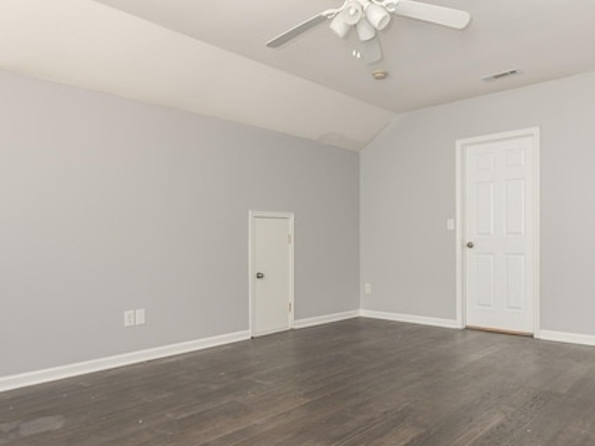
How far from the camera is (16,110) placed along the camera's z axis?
143 inches

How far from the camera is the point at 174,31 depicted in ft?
12.4

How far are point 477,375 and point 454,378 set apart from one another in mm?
216

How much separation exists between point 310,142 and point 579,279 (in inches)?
135

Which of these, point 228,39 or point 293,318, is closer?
point 228,39

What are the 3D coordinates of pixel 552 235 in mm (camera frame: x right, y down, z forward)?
(2681, 133, 4470)

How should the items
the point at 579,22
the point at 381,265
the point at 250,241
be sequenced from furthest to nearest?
the point at 381,265 → the point at 250,241 → the point at 579,22

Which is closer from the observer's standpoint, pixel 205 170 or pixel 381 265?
pixel 205 170

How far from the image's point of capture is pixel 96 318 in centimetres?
389

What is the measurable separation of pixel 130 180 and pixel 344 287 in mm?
3093

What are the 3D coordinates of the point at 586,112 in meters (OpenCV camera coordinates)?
(2.88, -1.09, 4.31)

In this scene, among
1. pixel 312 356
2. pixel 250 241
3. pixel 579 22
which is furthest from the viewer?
pixel 250 241

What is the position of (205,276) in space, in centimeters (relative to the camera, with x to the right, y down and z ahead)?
(-91, 56, 463)

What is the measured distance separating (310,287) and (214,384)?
2.45 meters

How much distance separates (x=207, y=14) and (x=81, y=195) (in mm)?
1756

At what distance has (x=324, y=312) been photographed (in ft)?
19.0

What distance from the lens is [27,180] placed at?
3.63 meters

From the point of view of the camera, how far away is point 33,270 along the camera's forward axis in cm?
360

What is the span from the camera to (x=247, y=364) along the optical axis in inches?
154

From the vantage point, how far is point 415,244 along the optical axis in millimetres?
5675

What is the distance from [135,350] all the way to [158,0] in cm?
282

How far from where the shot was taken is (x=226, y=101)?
15.3ft

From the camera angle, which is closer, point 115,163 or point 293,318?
point 115,163
